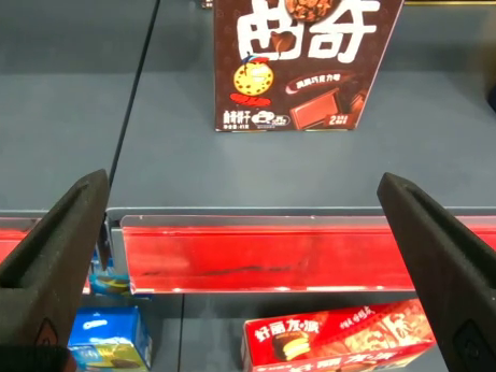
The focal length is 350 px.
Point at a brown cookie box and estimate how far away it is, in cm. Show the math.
Pixel: (306, 62)
Edge pixels: (214, 66), (379, 66)
Span in the image = 379 - 214 = 165 px
Real span ~ 8.7 cm
Depth = focal length * real span / span in the image = 350 * 8.7 / 165 = 18.5 cm
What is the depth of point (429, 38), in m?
0.290
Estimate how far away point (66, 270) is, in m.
0.086
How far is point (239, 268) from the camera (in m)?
0.191
